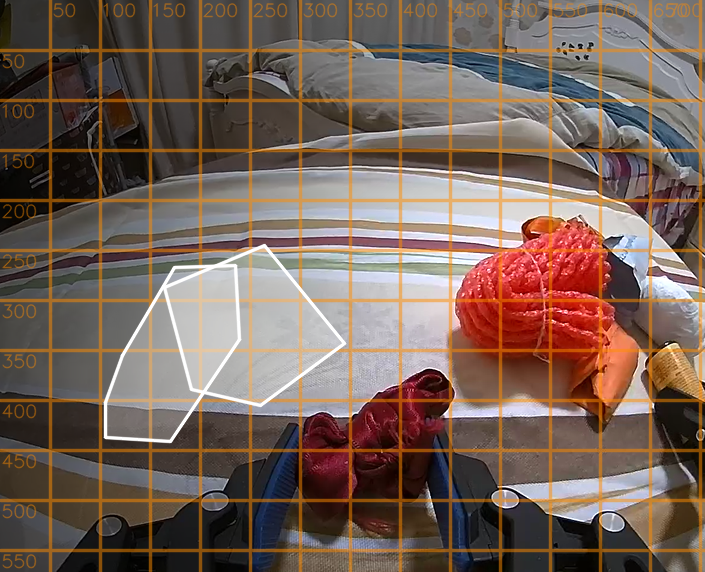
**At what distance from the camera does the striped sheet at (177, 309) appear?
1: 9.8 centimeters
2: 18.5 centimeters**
2

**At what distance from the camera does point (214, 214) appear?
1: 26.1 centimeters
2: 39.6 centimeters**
1

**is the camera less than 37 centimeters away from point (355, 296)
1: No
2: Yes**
2

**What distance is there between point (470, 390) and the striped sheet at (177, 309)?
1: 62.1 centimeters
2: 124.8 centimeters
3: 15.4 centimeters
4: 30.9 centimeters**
3

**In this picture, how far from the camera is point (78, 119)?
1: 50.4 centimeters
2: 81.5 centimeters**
2

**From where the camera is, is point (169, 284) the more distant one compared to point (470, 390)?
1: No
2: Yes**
2

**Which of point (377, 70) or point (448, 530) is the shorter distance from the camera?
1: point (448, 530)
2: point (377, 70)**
1

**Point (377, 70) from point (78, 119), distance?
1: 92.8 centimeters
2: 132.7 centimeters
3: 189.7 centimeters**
1

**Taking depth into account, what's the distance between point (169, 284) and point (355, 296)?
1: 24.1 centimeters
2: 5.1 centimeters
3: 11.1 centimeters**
3

